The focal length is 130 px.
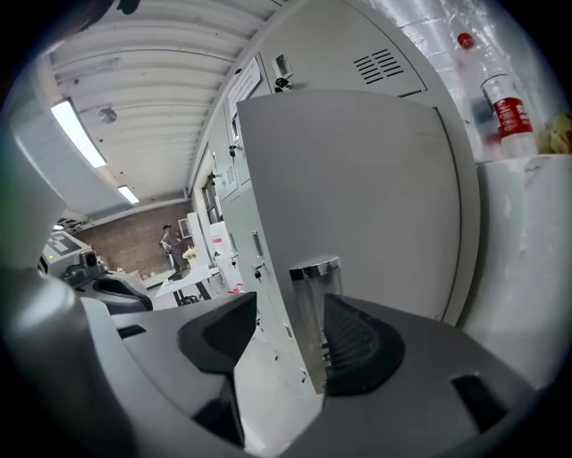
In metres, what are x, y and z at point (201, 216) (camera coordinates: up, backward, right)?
(0.374, -3.604, -2.550)

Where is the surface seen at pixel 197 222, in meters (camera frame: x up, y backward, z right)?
(0.194, -3.674, -2.728)

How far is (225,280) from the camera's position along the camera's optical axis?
185.8 cm

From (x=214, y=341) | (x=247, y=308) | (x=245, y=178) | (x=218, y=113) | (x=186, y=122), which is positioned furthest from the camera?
(x=186, y=122)

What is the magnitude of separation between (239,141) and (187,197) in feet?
15.371

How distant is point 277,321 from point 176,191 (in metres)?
4.960

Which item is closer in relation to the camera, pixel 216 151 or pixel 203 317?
pixel 203 317

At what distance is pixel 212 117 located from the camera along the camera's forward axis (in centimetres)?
135.5

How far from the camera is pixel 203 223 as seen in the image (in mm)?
3630

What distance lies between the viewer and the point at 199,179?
3.023 metres

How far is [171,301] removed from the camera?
6.914ft

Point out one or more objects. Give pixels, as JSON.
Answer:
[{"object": "chrome handle", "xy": [315, 304]}]

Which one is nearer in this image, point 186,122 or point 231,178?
point 231,178

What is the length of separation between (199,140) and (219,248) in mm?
1891

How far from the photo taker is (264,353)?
1.283m

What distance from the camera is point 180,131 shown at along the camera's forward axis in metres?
1.524

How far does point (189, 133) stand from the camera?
169.3cm

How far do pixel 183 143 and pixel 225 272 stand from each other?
7.897ft
